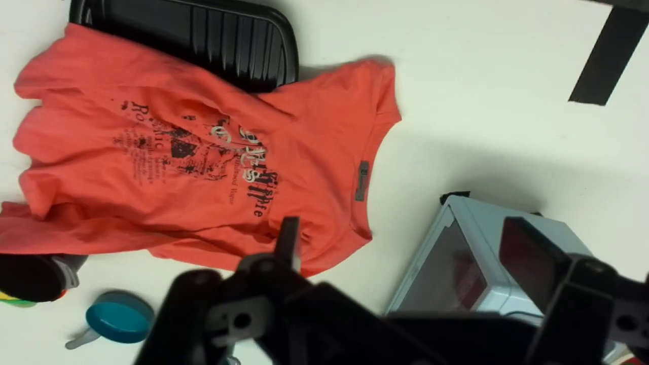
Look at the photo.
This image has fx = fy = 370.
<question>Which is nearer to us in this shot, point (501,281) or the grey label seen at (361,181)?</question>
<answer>Point (501,281).</answer>
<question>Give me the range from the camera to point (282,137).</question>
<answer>18.8 inches.</answer>
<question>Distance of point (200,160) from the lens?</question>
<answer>20.5 inches.</answer>
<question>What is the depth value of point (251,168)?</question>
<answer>21.0 inches.</answer>
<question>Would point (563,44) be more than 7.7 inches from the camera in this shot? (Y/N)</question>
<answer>Y.</answer>
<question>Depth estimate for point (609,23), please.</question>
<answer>16.9 inches.</answer>
